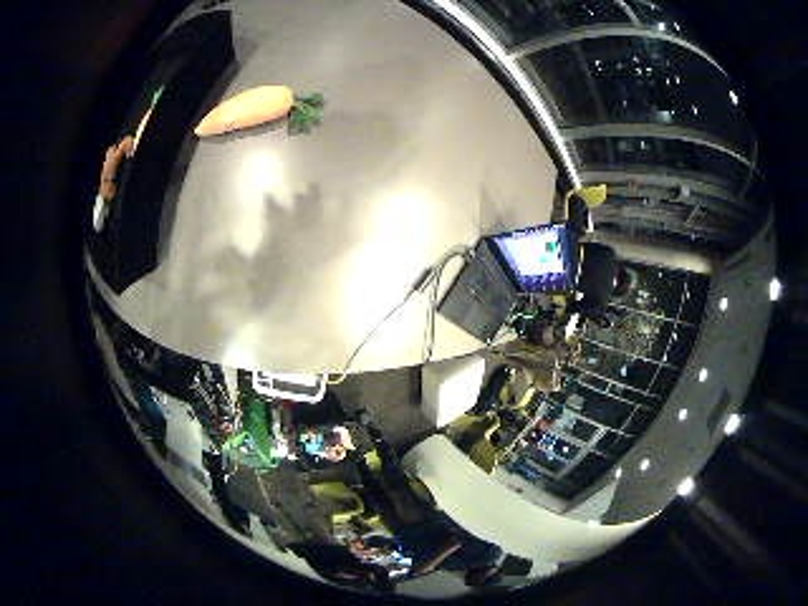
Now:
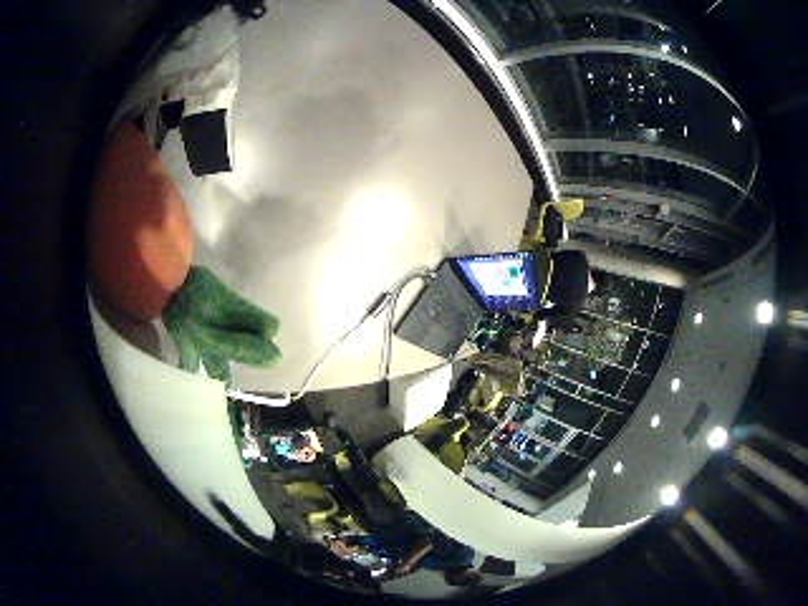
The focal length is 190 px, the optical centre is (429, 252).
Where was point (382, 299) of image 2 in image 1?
[426, 275]
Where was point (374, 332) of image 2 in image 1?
[417, 311]
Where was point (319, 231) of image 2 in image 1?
[369, 207]
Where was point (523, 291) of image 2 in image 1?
[559, 268]
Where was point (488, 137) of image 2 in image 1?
[511, 125]
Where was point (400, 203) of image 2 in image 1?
[439, 183]
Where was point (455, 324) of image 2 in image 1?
[494, 305]
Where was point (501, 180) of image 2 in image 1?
[526, 165]
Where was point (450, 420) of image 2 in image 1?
[482, 418]
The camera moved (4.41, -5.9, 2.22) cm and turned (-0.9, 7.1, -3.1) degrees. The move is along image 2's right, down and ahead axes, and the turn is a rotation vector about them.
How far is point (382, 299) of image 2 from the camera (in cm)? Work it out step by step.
In image 1: (426, 275)
Lens distortion: small
Corrected for the turn = (426, 275) rotated by (0.9, -7.1, 3.1) degrees = (401, 271)
Shift in y = 271 − 299 = -28 px
Pixels from centre = 271 − 252 = 19 px
Depth = (focal length × move down − pixels from centre × move ahead) ÷ shift = (190 × (-5.9) − 19 × 2.22) ÷ (-28) = (-1121 − 42.18) ÷ (-28) = -1163.18 ÷ (-28) = 41.5 cm
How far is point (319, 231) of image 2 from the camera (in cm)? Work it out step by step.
In image 1: (369, 207)
Lens distortion: too large to triangulate
Estimated depth ≈ 30.2 cm
